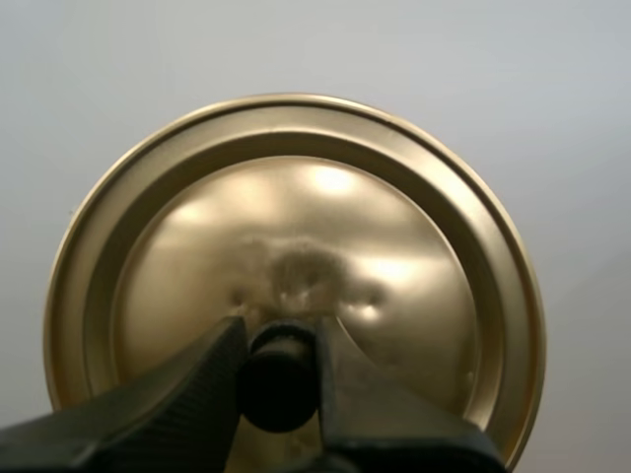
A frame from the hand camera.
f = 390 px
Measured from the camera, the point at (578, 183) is 0.489 metres away.
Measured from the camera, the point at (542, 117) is 0.482 metres away.
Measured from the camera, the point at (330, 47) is 0.473 metres away.
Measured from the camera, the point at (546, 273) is 0.505 metres away.
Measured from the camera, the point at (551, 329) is 0.521 metres away.
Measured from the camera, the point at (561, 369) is 0.532 metres away.
